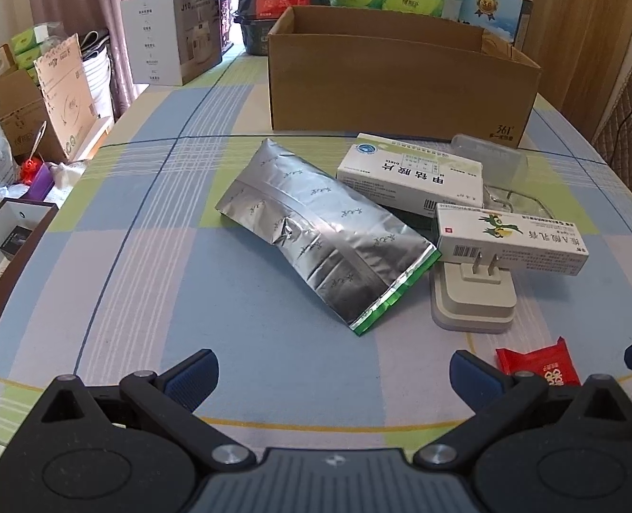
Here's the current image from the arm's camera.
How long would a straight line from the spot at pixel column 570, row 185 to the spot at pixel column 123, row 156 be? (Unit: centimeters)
59.7

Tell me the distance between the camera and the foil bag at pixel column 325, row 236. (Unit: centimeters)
24.4

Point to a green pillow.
Can't see any green pillow

